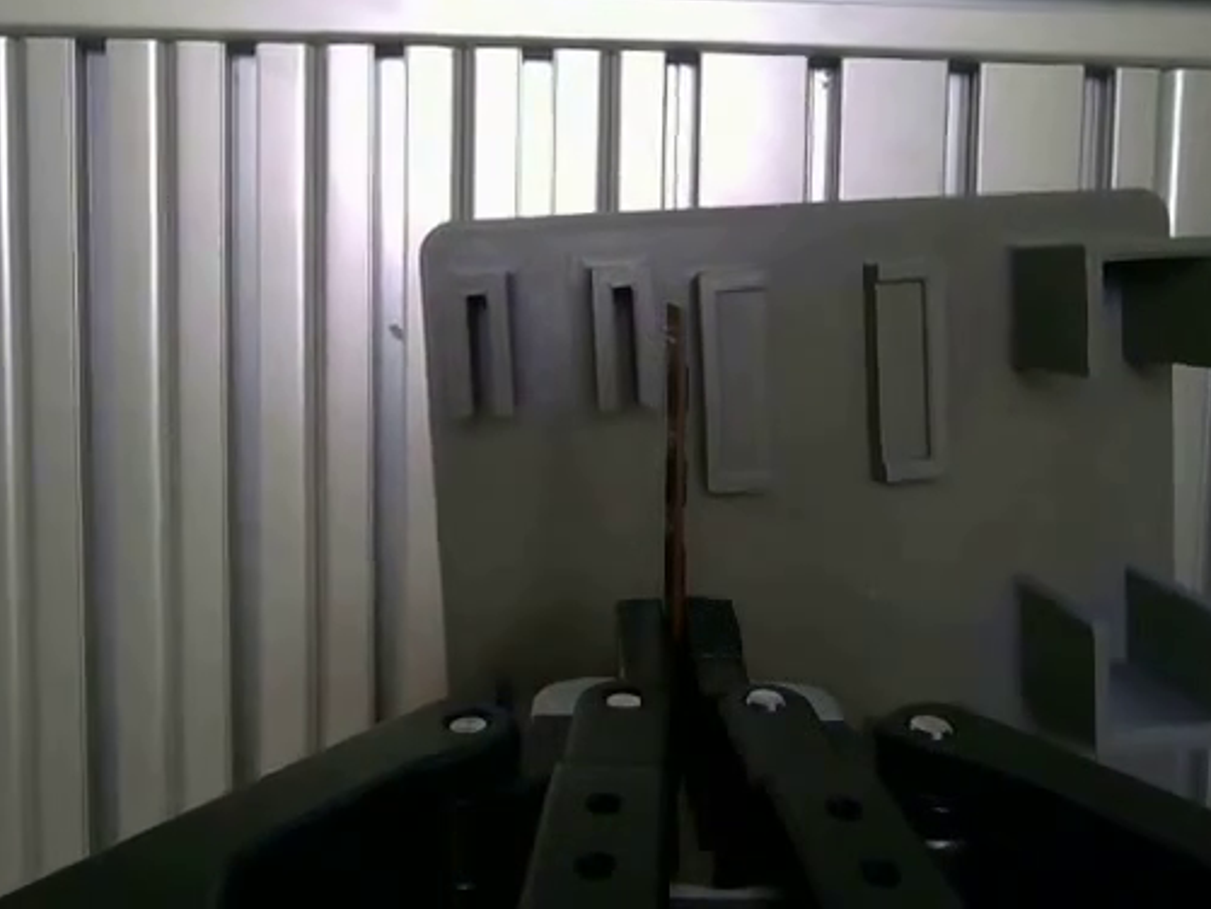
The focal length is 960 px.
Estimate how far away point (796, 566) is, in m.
0.262
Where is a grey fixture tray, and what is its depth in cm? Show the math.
Location: (934, 414)
Opposite edges: (438, 485), (1170, 453)
Apparent span = sqrt((1170 - 438)**2 + (485 - 453)**2) = 733 px
Physical span ~ 20.4 cm
Distance = focal length * physical span / apparent span = 960 * 20.4 / 733 = 26.7 cm
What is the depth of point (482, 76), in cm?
25.7
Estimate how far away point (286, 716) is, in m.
0.265
